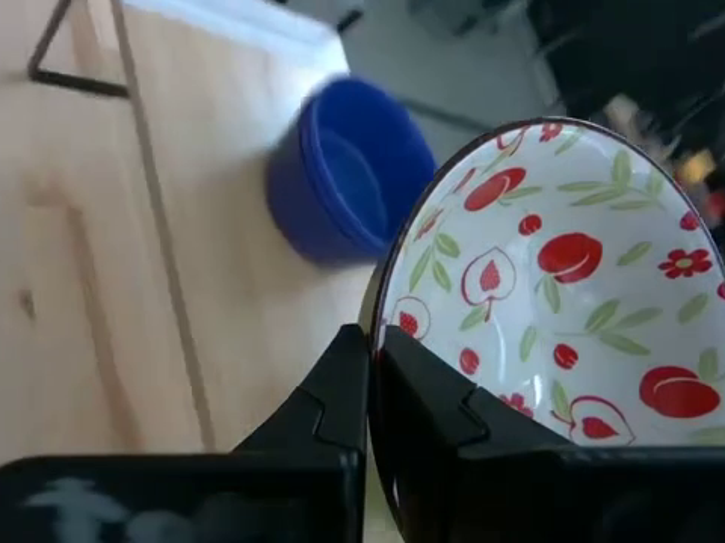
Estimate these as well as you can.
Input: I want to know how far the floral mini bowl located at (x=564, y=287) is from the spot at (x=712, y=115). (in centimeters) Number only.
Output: 282.0
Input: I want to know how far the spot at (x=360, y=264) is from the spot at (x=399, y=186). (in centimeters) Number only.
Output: 8.6
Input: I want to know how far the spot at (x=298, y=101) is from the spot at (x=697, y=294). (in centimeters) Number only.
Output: 29.4
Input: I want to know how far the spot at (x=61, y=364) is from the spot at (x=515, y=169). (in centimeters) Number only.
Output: 32.0
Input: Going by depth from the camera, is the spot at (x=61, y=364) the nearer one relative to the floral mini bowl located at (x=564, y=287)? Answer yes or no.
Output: No.
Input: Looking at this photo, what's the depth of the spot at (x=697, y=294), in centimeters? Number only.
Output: 15.4
